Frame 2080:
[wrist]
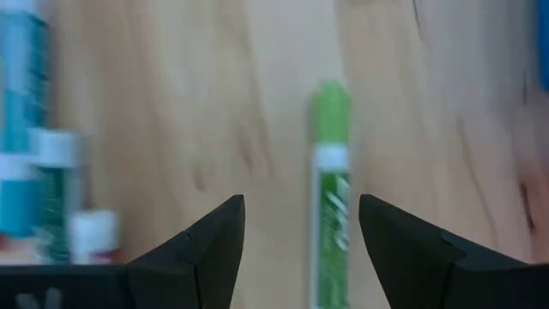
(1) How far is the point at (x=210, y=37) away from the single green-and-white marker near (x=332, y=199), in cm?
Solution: ~10.0 cm.
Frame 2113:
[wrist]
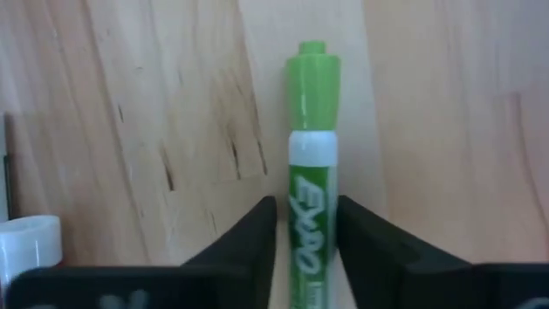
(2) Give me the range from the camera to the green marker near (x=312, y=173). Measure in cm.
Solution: ~8.3 cm.
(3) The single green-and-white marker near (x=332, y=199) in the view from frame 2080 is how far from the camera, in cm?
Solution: ~12.7 cm.
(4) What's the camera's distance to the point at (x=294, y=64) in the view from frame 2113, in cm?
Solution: ~8.2 cm.
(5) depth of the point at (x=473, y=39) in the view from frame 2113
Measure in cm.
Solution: ~8.8 cm.
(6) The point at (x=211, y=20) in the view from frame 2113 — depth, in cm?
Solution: ~8.7 cm.
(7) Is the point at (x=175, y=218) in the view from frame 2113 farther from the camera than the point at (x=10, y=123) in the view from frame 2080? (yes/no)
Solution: No.
